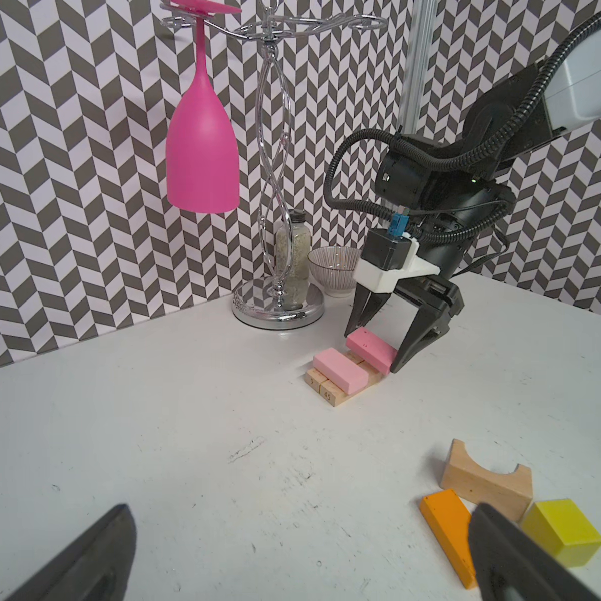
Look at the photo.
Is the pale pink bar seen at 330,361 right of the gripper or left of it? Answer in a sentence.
To bring the tool in line with the pale pink bar seen at 330,361, nudge it right.
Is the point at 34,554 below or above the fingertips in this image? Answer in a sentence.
In the image, the point at 34,554 is below the fingertips.
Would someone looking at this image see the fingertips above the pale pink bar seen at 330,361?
No.
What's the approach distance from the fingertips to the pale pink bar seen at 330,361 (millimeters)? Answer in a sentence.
Along where the gripper points, the separation between its tips and the pale pink bar seen at 330,361 is 259 millimeters.
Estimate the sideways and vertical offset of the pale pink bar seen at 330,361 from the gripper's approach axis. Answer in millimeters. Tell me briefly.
You'd move 44 millimeters to the right and 112 millimeters down.
